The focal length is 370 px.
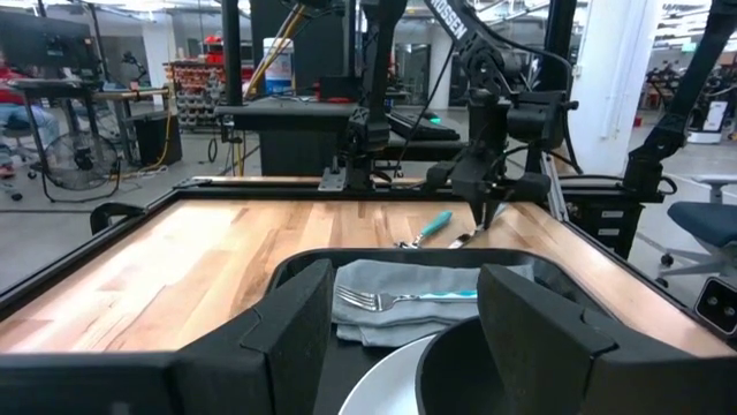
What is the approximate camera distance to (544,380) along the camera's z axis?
0.073 metres

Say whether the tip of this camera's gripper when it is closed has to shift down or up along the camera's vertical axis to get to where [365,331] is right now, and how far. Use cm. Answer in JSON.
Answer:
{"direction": "down", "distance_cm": 10.4}

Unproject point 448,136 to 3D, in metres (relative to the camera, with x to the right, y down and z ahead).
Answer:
(0.239, -0.232, 1.160)

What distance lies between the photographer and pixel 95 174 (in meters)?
3.502

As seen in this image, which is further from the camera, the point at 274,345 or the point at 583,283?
the point at 583,283

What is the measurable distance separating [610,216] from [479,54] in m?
0.567

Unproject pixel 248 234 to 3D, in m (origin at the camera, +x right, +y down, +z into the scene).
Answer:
(-0.209, 0.039, 0.629)

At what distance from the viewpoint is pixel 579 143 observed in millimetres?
3753

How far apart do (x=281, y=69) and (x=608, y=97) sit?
11.045 ft

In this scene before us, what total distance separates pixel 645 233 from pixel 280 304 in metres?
3.494

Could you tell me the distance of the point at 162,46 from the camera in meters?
4.949

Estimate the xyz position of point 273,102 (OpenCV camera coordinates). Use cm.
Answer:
(-35.2, -39.1, 133.3)

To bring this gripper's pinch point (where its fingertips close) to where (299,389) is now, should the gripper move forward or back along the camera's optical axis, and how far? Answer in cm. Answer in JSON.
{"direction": "back", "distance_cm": 3.4}

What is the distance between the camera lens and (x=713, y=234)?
2027mm

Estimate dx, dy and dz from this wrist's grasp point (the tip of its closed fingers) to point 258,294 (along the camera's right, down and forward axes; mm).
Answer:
(-151, 85, 355)

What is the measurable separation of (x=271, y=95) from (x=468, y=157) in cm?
117.5

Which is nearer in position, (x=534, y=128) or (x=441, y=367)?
(x=441, y=367)

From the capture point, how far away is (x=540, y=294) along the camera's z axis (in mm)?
81

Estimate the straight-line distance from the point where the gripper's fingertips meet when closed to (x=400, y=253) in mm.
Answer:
417

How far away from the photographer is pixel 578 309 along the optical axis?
74 millimetres

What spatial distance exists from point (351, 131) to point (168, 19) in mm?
5474

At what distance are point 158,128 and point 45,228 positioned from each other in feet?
5.735

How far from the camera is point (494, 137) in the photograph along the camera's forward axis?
1.748 feet

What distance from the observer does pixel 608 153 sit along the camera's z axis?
143.99 inches

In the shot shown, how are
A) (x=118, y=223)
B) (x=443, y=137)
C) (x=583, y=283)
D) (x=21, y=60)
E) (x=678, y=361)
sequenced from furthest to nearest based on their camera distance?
1. (x=21, y=60)
2. (x=443, y=137)
3. (x=118, y=223)
4. (x=583, y=283)
5. (x=678, y=361)

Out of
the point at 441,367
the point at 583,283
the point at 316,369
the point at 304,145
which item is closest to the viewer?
the point at 316,369

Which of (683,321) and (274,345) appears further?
(683,321)
